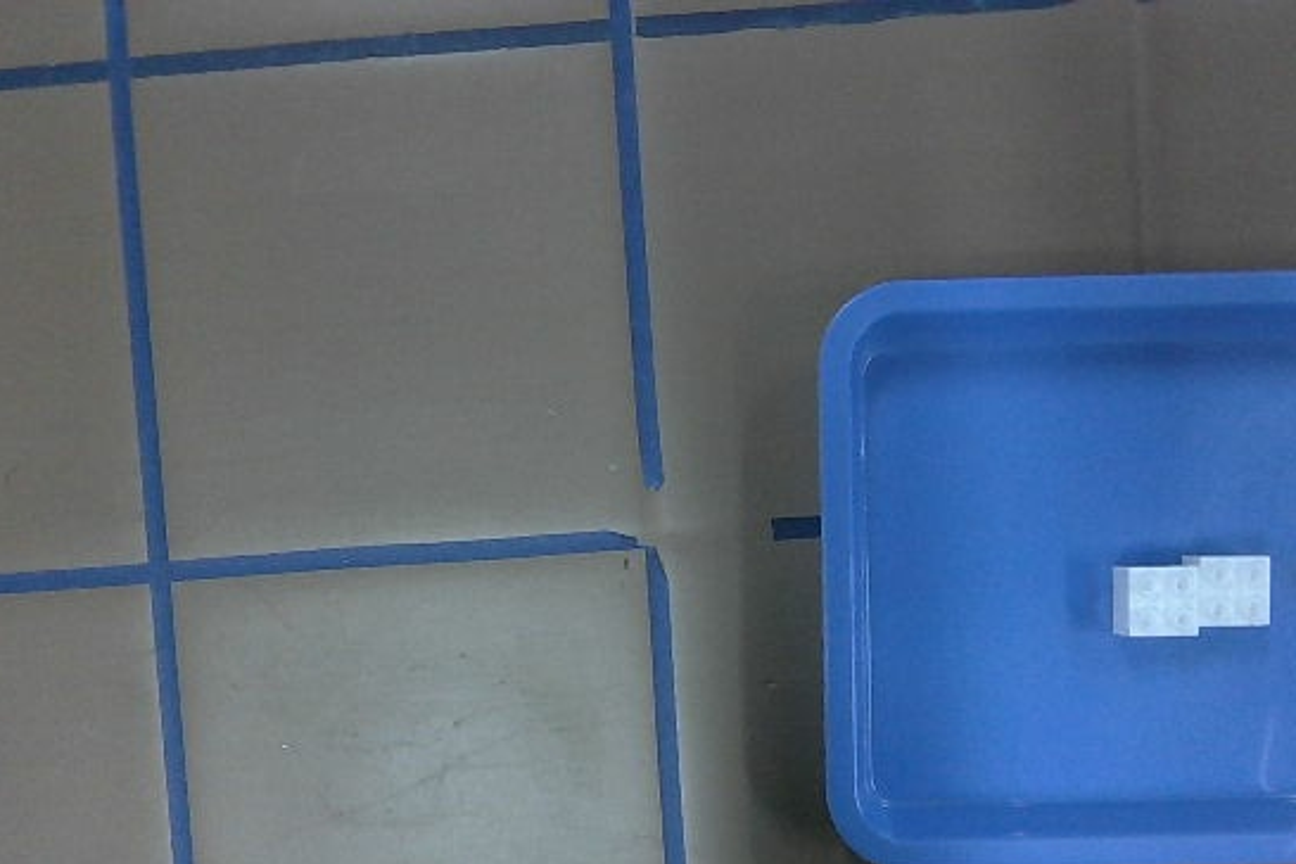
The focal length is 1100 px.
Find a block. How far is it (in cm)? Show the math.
Pixel: (1154, 594)
Endpoints: (1155, 568), (1155, 634)
Size in the image = 634 - 568 = 66 px
Actual size ≈ 3.0 cm
Distance = focal length × actual size / size in the image = 1100 × 3.0 / 66 = 50.0 cm
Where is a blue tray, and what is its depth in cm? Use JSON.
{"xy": [1028, 437], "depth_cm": 52.2}
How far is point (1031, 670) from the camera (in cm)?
52.6
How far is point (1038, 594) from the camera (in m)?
0.525
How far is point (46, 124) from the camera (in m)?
0.525
